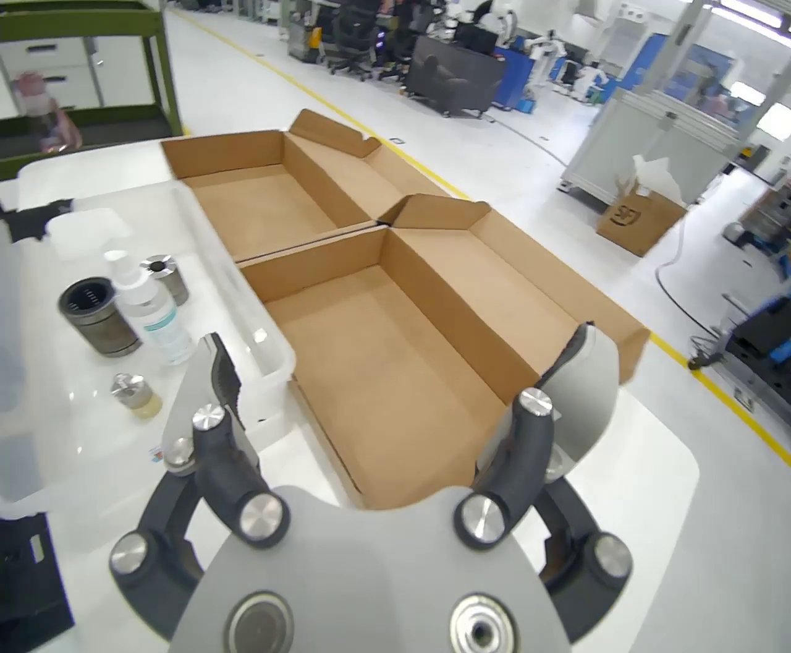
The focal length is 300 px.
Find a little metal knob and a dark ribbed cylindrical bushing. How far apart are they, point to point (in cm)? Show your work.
Little metal knob: pixel (135, 389), depth ≈ 24.7 cm
Dark ribbed cylindrical bushing: pixel (99, 315), depth ≈ 25.9 cm
Offset across the image ≈ 7.9 cm
Depth offset = 25.9 - 24.7 = 1.2 cm
Total distance = √(offset across the image² + depth offset²) = √(7.9² + 1.2²) = 8.0 cm
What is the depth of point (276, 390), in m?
0.237
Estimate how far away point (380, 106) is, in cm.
283.8
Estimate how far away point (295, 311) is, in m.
0.378
